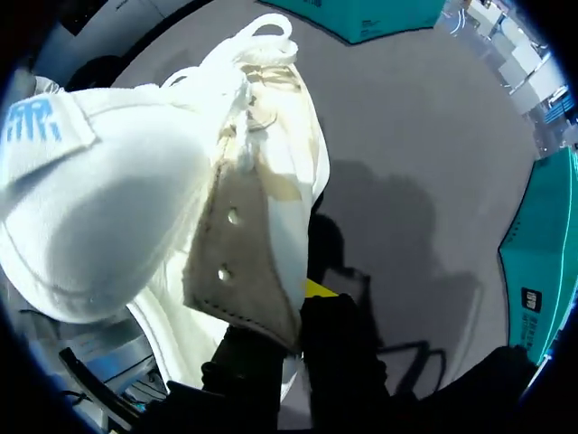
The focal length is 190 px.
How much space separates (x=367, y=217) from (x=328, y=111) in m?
0.138

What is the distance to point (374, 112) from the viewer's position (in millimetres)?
209

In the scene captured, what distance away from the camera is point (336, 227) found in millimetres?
204

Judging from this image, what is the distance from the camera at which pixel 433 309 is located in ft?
0.566

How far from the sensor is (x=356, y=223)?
20.1 centimetres

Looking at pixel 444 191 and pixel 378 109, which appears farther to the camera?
pixel 378 109

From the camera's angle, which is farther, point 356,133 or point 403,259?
point 356,133

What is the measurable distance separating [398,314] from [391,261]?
71 millimetres

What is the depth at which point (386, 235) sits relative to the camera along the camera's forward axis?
0.638ft

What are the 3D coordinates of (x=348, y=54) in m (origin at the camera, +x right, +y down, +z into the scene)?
(0.087, -0.243, 0.222)

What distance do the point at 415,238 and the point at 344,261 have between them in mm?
90

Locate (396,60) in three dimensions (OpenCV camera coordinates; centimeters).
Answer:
(16.9, -24.3, 20.9)

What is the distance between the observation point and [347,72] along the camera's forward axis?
0.219 m

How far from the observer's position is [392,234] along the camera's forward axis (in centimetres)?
19.3

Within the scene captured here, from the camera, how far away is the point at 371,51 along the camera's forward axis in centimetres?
21.7

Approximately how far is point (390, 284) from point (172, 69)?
0.570 meters

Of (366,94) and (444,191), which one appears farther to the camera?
(366,94)

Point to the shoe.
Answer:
(117, 207)
